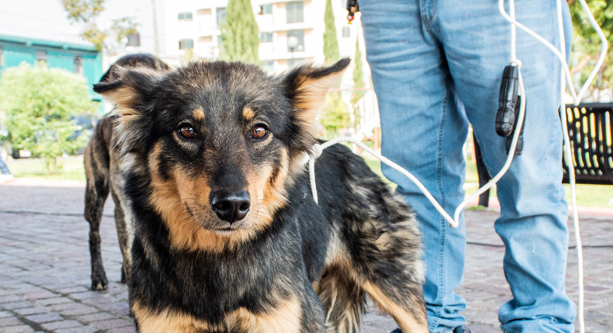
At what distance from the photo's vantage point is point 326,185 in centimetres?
336

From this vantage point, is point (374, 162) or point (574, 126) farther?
point (374, 162)

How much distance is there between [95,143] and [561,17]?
397 centimetres

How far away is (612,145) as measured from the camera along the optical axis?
22.4 ft

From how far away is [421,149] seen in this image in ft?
10.9

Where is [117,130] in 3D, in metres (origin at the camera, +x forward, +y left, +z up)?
(3.09, 1.06, 0.20)

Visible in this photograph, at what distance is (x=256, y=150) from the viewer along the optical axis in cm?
279

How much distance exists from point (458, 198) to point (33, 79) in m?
19.0

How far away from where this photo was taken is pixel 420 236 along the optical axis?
347 cm

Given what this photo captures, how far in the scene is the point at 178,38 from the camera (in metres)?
76.8

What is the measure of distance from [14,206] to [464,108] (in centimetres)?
1019

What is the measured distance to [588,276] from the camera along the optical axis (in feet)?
16.7

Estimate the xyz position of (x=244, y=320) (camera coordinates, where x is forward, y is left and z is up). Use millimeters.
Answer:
(2633, 296, -740)

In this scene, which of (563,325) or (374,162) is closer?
(563,325)

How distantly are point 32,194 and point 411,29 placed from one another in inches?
477

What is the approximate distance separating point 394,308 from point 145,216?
154cm

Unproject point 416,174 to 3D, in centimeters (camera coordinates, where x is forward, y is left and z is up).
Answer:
(342, -69, -5)

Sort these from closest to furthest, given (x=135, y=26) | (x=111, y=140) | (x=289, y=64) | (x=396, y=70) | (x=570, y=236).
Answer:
(x=396, y=70) → (x=111, y=140) → (x=570, y=236) → (x=135, y=26) → (x=289, y=64)

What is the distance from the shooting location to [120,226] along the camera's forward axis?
499cm

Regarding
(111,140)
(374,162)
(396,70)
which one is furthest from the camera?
(374,162)

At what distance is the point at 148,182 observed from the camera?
9.28ft

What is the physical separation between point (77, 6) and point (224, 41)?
748 cm

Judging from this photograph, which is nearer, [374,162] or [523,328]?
[523,328]
